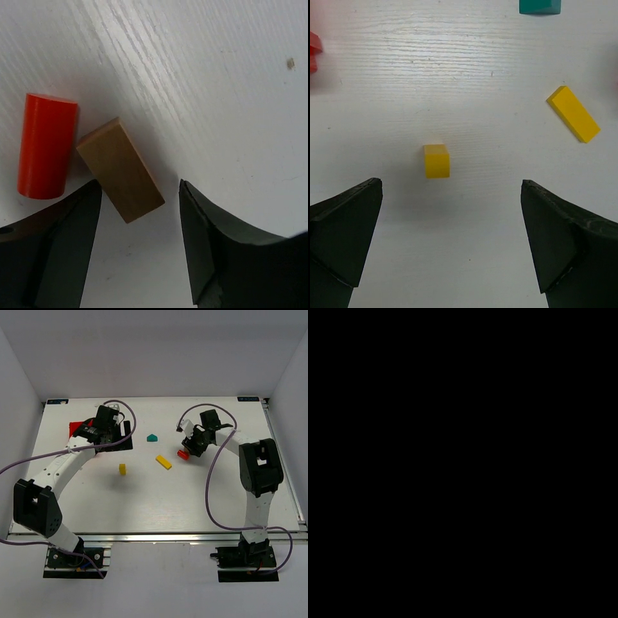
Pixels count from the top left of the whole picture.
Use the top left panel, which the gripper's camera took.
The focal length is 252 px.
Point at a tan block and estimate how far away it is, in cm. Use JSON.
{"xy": [120, 169], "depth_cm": 12.6}
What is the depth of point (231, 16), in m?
0.14
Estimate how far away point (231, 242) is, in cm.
5.9
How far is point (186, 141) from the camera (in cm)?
15.3
